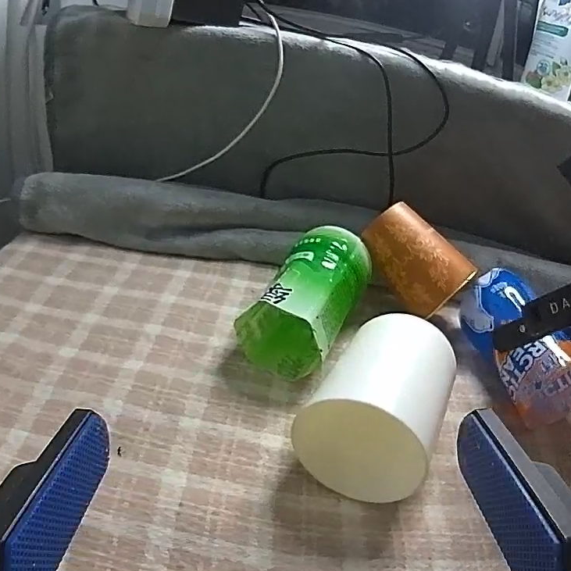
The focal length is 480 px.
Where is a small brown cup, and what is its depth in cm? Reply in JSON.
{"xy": [419, 265], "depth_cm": 35.3}
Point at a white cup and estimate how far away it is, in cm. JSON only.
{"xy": [368, 430], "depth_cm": 22.0}
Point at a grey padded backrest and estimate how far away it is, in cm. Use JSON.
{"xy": [137, 102], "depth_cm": 41.4}
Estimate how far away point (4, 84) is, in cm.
40.7
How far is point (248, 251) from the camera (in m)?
0.42
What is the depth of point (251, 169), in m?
0.44
